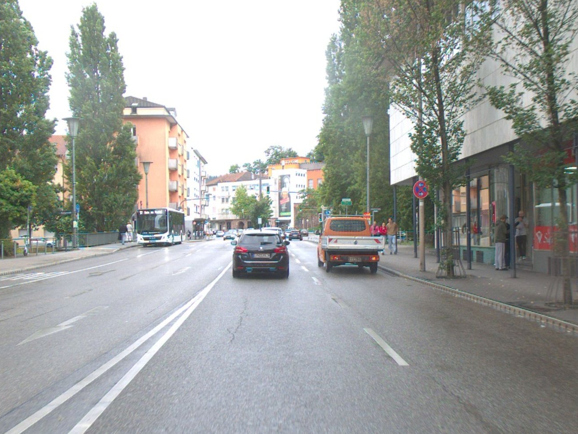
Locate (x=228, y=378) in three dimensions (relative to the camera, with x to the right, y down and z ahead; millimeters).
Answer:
(-648, 1630, 7585)

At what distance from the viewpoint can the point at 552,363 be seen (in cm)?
832

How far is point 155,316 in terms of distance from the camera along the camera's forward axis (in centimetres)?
1289

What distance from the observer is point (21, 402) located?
6.58 metres

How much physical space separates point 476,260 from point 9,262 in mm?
23495

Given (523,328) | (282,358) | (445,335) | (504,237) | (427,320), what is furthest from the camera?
(504,237)

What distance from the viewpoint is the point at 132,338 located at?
10398 millimetres

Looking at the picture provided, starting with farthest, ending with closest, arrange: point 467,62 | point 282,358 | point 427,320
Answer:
point 467,62 → point 427,320 → point 282,358

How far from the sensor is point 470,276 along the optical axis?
21672 millimetres

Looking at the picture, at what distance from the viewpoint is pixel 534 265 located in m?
23.0

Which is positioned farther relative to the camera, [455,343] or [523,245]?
[523,245]

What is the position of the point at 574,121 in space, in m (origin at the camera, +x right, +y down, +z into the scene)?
(5.75, -1.83, 14.35)

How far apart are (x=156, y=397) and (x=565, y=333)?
6.82 meters

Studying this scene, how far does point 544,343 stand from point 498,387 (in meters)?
3.05

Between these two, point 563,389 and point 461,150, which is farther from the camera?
point 461,150

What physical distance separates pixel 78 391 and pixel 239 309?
6.99 meters

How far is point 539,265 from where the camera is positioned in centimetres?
2246

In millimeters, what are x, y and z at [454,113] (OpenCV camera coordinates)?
(5203, -3078, 22381)

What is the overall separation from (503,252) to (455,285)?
5.77 metres

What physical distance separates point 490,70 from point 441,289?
7.19 meters

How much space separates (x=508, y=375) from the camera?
7.72 metres

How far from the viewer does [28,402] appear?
6.61m
